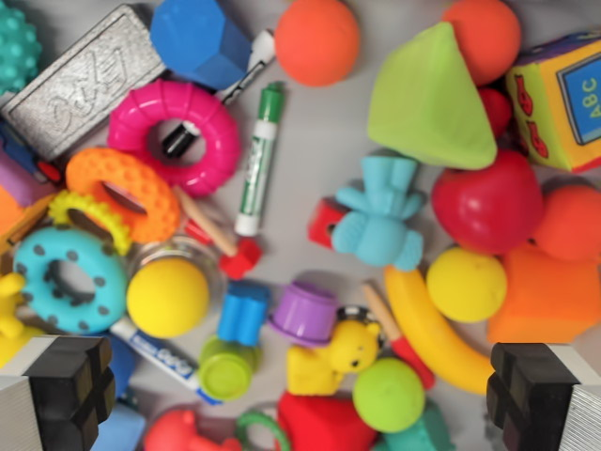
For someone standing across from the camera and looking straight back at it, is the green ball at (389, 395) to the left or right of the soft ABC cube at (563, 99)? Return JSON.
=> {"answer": "right"}
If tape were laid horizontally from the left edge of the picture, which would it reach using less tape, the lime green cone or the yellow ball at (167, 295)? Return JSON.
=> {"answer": "the yellow ball"}
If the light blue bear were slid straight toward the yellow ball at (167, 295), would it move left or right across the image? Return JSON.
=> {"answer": "left"}
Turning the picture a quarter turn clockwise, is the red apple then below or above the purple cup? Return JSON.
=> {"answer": "below"}
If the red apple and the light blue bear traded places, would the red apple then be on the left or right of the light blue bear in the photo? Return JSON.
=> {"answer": "left"}
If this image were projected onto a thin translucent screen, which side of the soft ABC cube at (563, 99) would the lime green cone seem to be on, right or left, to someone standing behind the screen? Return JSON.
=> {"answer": "right"}
